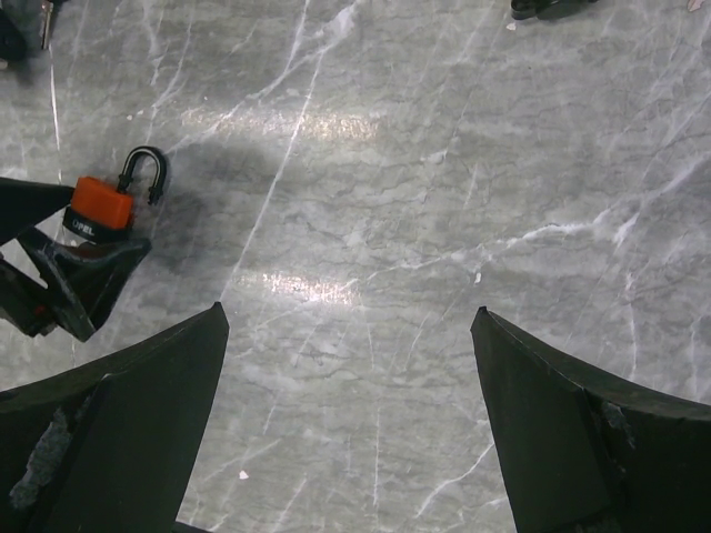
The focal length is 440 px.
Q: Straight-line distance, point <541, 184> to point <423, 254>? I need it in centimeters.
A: About 8.6 centimeters
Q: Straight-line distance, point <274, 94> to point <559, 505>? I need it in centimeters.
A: About 28.4 centimeters
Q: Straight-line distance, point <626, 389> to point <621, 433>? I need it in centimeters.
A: About 2.0 centimeters
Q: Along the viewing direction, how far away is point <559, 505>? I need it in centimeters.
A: About 8.3 centimeters
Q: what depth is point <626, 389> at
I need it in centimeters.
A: About 7.9 centimeters
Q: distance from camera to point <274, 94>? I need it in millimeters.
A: About 295 millimeters
